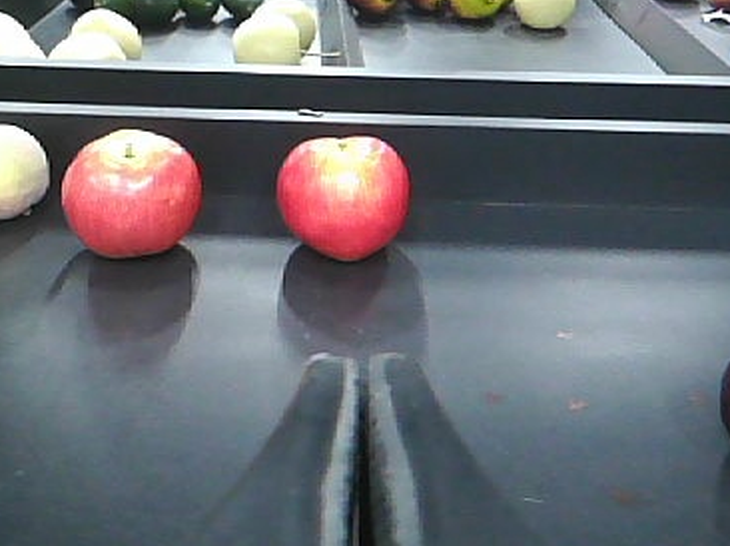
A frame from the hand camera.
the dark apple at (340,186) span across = 9.6 cm.
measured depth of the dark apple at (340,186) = 70.3 cm.
